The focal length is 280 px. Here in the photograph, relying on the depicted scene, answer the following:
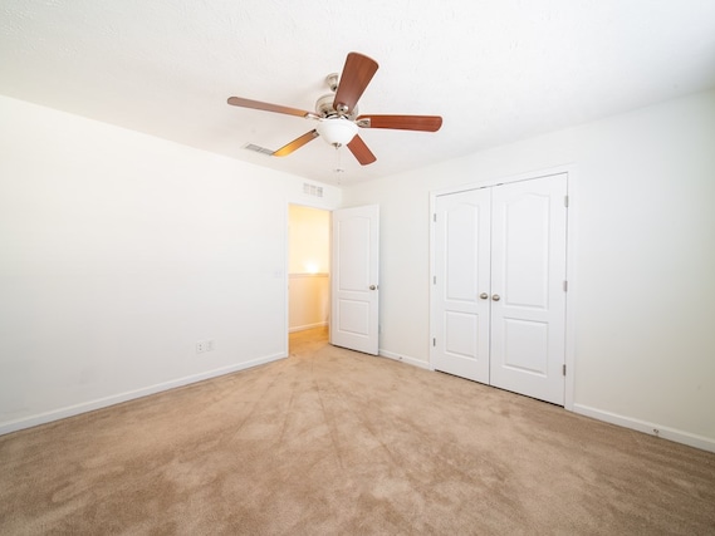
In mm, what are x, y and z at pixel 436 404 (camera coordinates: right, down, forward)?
(694, 1220, 2547)

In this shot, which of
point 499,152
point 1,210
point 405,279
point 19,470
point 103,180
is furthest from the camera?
point 405,279

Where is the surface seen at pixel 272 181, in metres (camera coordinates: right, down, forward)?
(-1.11, -1.11, 3.57)

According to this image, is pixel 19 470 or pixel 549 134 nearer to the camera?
pixel 19 470

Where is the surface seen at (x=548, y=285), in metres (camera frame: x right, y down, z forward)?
(1.73, 0.16, 2.64)

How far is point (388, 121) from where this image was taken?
171cm

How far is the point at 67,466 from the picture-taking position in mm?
1670

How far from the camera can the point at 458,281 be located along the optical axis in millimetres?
3217

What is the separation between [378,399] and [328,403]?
18.3 inches

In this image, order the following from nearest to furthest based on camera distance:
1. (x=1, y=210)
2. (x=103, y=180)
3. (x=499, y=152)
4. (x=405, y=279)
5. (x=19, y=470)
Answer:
1. (x=19, y=470)
2. (x=1, y=210)
3. (x=103, y=180)
4. (x=499, y=152)
5. (x=405, y=279)

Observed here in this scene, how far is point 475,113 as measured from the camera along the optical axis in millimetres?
2308

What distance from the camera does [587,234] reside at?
2454mm

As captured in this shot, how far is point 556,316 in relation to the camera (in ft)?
8.55

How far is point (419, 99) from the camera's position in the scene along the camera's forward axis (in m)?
2.07

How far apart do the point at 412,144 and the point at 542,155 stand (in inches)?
46.7

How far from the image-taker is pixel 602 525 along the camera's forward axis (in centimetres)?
140

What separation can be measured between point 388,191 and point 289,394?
2761mm

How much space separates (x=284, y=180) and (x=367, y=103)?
1.91m

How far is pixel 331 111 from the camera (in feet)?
5.46

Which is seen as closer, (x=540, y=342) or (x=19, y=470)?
(x=19, y=470)

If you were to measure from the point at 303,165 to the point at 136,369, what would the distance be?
108 inches

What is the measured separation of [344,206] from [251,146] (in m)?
1.77

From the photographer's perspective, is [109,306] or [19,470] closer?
[19,470]
